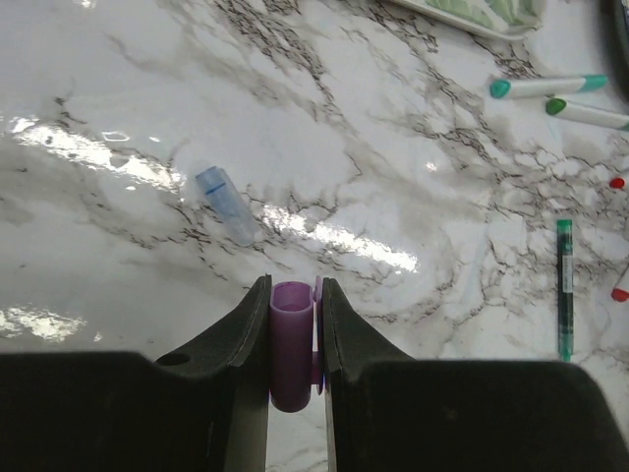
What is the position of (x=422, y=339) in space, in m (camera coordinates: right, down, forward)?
(0.071, 0.066, 0.258)

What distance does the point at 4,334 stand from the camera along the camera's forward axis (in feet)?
0.548

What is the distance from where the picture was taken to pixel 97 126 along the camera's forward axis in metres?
0.179

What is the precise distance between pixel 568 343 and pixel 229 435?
333mm

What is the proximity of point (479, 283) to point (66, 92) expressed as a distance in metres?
0.272

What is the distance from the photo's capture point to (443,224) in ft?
0.861

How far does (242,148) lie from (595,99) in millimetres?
309

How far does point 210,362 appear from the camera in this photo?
7.4 cm

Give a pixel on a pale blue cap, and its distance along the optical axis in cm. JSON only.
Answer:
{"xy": [224, 203], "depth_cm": 19.5}

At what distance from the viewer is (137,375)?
38mm

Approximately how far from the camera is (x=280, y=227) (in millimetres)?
216

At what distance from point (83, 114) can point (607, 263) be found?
1.343 ft

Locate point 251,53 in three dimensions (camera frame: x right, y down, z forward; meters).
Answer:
(-0.036, -0.101, 0.207)

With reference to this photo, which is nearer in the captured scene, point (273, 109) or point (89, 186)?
point (89, 186)

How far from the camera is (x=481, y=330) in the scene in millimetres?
280

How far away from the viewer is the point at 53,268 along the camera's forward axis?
0.174 meters

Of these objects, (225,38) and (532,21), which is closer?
(225,38)

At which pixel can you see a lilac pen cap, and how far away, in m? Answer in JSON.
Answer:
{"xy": [292, 328], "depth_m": 0.115}

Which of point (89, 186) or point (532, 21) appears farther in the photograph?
point (532, 21)
